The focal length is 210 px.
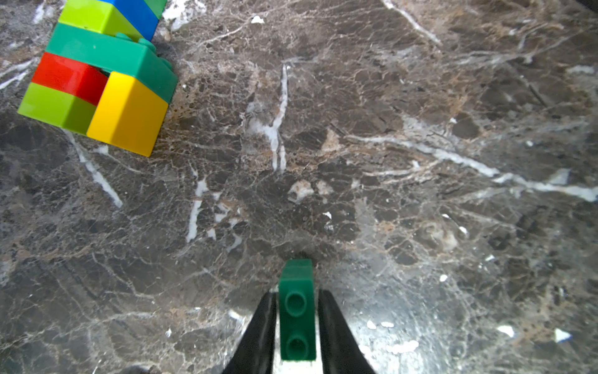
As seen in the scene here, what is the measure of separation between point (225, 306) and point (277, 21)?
0.19 metres

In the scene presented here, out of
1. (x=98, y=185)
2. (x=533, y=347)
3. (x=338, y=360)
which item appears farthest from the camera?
(x=98, y=185)

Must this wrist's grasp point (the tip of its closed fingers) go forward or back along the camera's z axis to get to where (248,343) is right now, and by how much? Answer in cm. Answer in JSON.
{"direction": "back", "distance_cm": 3.0}

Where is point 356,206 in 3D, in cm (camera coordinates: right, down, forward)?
(3.9, 1.5, 13.3)

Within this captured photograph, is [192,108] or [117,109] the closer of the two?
[117,109]

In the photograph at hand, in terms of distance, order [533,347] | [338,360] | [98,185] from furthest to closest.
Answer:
[98,185], [533,347], [338,360]

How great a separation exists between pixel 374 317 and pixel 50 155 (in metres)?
0.25

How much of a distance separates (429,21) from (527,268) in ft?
0.52

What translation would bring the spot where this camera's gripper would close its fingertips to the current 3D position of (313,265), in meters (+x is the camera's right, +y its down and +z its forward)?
(0.012, -0.002, 0.035)

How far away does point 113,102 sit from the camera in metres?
0.12

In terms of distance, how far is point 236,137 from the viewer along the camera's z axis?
144mm

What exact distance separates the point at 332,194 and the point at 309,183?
0.054 feet

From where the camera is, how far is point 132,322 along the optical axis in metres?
0.13

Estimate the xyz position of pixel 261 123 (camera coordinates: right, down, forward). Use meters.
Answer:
(-0.022, -0.037, 0.144)

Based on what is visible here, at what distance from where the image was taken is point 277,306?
94mm

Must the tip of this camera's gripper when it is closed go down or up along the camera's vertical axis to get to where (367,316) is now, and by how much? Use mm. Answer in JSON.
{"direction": "down", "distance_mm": 24}

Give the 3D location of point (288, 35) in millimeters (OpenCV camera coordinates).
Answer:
(-4, -98, 151)

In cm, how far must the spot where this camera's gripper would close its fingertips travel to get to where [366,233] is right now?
6.0

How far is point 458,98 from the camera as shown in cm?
13.7

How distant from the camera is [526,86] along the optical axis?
0.14 metres

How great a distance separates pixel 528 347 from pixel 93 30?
305 millimetres

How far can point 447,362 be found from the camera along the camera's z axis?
0.388ft

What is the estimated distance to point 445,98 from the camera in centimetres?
13.7

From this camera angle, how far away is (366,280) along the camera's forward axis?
0.415 feet

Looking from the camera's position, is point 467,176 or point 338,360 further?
point 467,176

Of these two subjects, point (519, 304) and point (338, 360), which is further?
point (519, 304)

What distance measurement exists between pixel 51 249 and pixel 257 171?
0.15 metres
